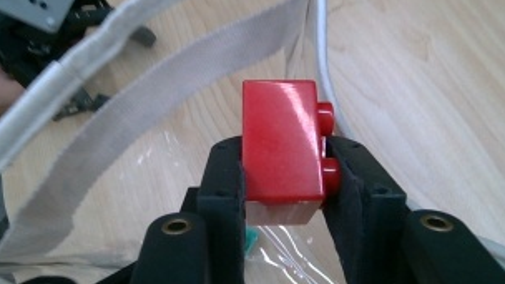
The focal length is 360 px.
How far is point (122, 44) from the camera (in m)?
0.14
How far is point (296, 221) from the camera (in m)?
0.11
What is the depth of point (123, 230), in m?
0.31
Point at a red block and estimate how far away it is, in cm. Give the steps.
Pixel: (288, 120)
Opposite edges: (243, 152), (323, 152)
Apparent size = 323 − 243 = 80 px
Physical size ≈ 2.1 cm
Depth = focal length × physical size ÷ apparent size = 360 × 2.1 ÷ 80 = 9.4 cm
